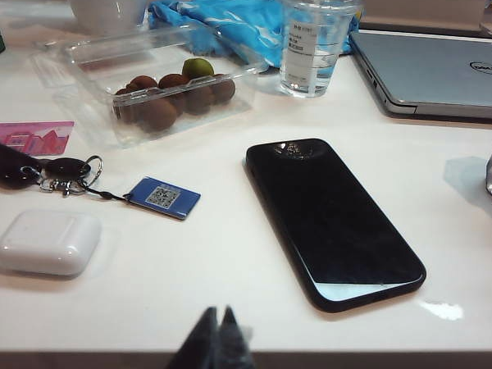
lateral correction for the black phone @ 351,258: Right.
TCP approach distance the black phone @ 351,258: 0.124 meters.
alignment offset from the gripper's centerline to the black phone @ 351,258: Right: 0.071 meters, then down: 0.089 meters.
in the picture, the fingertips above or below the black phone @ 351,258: Below.
